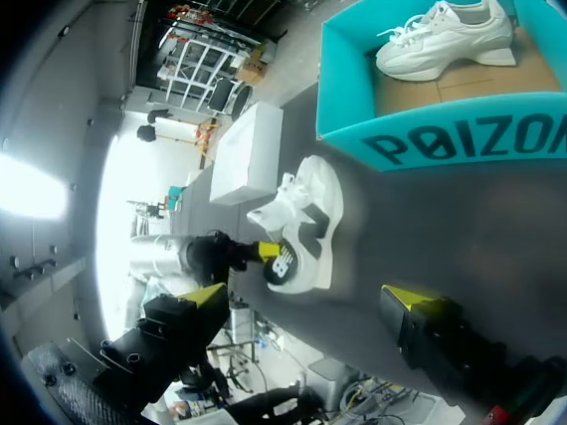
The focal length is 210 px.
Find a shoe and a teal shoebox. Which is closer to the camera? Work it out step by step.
Shoe: at (305, 210), depth ≈ 39.6 cm
Teal shoebox: at (414, 135), depth ≈ 20.5 cm
Depths: 20.5 < 39.6
Closer to the camera: teal shoebox
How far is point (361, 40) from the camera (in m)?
0.32
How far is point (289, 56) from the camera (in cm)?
228.8
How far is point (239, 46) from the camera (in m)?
2.40
